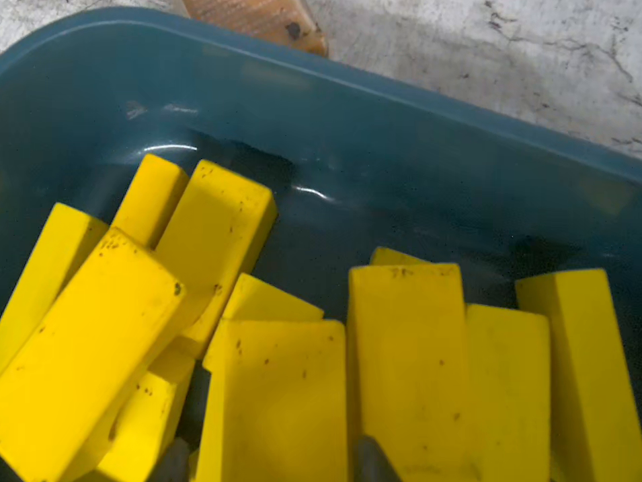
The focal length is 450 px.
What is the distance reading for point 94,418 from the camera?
11.2 centimetres

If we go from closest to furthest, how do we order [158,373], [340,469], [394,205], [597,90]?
[340,469]
[158,373]
[394,205]
[597,90]

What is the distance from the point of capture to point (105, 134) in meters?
0.160

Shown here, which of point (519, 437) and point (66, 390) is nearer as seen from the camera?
point (66, 390)

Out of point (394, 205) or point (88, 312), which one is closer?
point (88, 312)

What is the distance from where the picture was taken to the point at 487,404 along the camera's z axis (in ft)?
0.471

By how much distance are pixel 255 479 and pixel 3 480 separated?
0.103 metres

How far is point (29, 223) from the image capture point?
15.2 cm

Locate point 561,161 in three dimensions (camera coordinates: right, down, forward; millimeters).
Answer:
(59, -19, 119)

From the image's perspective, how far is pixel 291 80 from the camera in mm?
127

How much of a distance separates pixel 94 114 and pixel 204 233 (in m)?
0.056

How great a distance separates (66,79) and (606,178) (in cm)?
15.5

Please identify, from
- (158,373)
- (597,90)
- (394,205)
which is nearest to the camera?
(158,373)

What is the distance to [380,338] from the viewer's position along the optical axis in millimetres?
128

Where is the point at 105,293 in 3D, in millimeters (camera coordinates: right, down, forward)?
(-58, 13, 117)

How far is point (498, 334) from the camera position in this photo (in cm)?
14.7

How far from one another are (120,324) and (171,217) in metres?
0.046

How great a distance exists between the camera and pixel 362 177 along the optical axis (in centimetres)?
16.2

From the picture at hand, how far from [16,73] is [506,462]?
7.04 inches

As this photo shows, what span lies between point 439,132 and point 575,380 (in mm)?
79

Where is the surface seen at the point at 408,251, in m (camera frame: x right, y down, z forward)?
(0.031, 0.003, 0.174)

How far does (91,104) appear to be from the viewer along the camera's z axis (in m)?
0.146

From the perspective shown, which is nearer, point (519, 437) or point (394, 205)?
point (519, 437)
